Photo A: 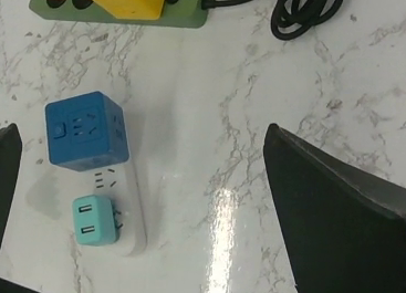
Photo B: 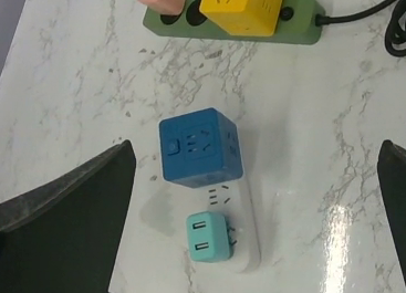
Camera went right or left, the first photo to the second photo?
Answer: left
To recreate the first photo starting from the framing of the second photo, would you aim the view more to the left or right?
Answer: right
